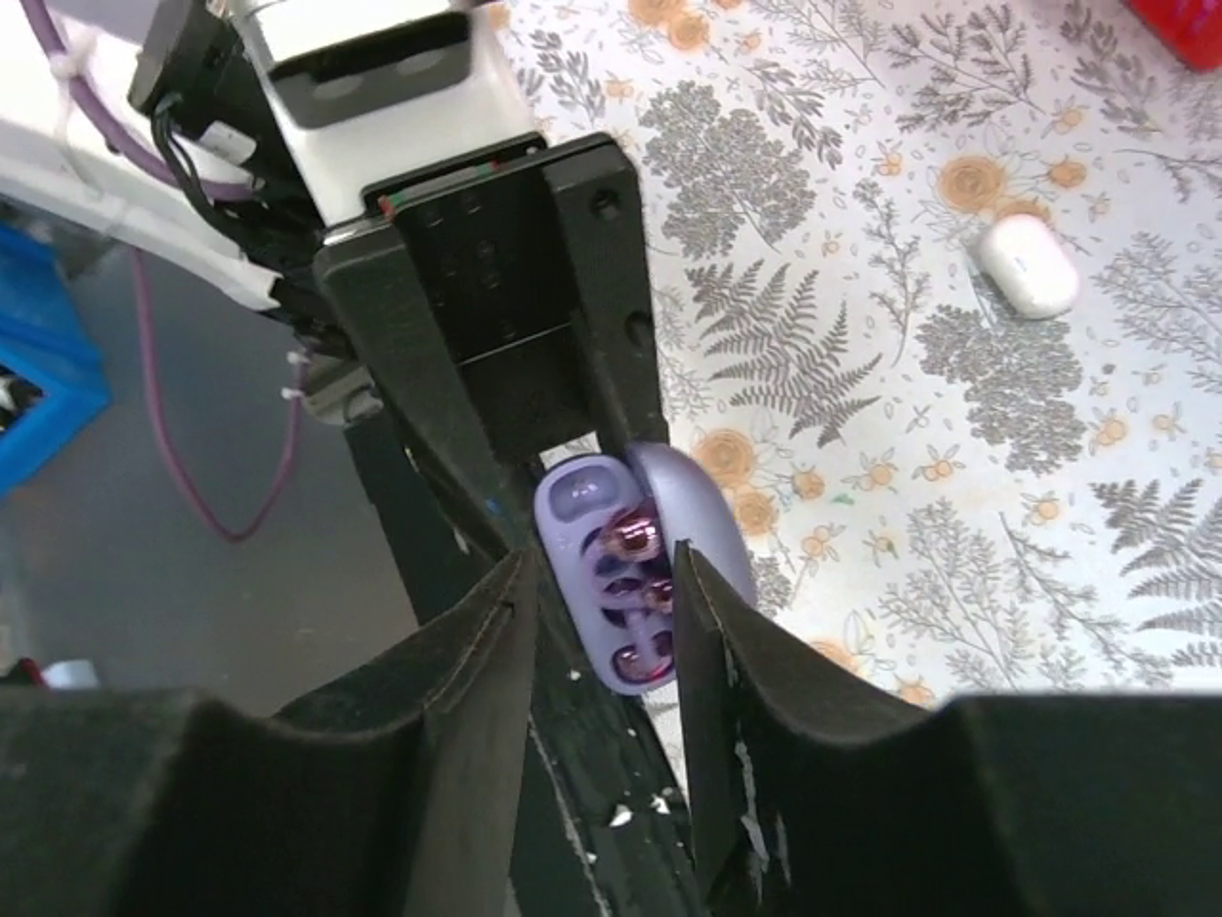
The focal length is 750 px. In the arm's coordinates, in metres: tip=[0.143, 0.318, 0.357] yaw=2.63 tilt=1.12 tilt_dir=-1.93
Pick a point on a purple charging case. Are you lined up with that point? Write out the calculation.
Purple charging case: at (583, 491)
Spot straight below the gripper: (650, 577)
Error right in the image ≈ -0.017 m
Error up in the image ≈ 0.022 m
Image right, in the arm's axes = (cos(yaw), sin(yaw)) = (cos(2.63), sin(2.63)) = (-0.872, 0.490)
Image up, in the arm's axes = (-sin(yaw), cos(yaw)) = (-0.490, -0.872)
Move = error right · image right + error up · image up = -0.017 · (-0.872, 0.490) + 0.022 · (-0.490, -0.872) = (0.004, -0.028) m
New position = tip + move = (0.143, 0.318) + (0.004, -0.028) = (0.147, 0.290) m
Length of the move = √(0.004² + (-0.028)²) = 0.028 m
Lined up (within 0.02 m)? 0.028 ≥ 0.02, so no
